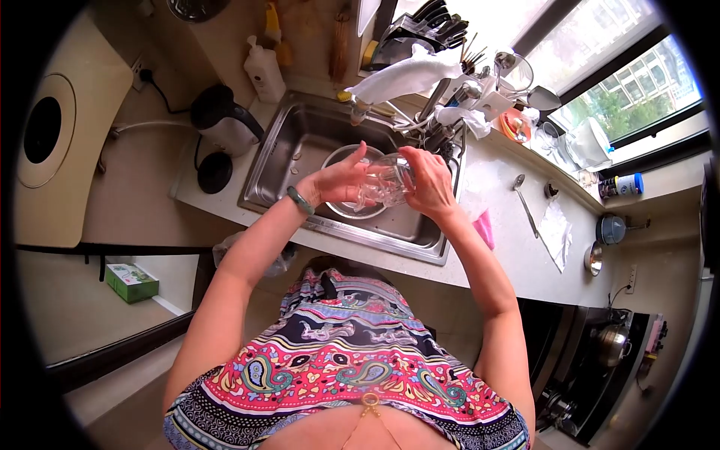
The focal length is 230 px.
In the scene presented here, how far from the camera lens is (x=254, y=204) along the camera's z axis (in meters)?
0.66

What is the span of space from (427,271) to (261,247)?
50.6 centimetres

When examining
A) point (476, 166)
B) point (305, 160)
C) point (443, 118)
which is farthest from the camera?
point (305, 160)

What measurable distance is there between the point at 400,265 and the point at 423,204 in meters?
0.35

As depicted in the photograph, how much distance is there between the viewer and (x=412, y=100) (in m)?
0.74

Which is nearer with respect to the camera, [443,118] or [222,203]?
[443,118]

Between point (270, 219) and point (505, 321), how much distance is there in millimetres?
430

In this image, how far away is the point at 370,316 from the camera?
15.23 inches

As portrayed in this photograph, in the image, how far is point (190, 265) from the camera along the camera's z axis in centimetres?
121.5

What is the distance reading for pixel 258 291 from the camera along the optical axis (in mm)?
1492

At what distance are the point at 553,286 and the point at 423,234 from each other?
66.7 cm

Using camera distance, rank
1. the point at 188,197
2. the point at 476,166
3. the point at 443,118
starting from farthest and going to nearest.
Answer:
the point at 476,166, the point at 188,197, the point at 443,118

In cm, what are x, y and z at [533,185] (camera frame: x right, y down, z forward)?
(71.4, -13.5, 79.9)

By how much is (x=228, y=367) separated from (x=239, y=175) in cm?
61.7

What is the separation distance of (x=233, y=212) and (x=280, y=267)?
233 millimetres

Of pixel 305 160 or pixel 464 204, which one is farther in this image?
pixel 305 160

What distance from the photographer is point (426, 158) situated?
0.36 m

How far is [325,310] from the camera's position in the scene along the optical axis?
36.1cm

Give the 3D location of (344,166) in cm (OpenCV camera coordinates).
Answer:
(-3.9, -8.5, 38.5)

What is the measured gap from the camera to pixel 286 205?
37.5 centimetres

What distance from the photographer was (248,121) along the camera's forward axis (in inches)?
19.82

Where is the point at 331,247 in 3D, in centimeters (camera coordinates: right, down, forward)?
(-10.4, 8.9, 66.4)
